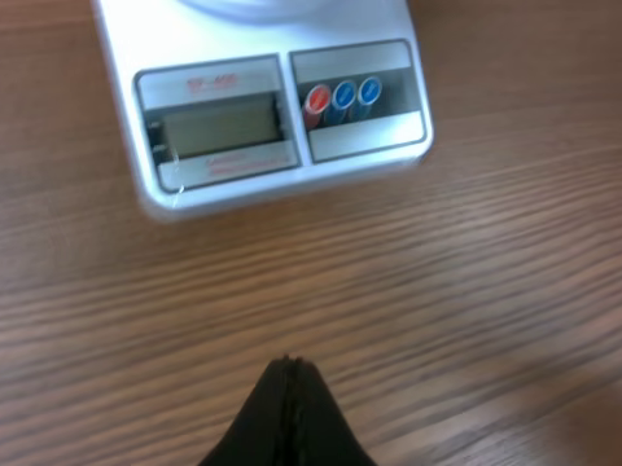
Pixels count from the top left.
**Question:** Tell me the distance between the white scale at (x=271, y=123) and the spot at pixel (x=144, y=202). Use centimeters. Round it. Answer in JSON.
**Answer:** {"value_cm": 7}

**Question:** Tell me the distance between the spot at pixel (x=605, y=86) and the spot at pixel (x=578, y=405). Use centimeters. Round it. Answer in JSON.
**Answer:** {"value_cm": 21}

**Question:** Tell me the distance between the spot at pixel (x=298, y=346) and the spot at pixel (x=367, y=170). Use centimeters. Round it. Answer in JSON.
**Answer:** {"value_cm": 10}

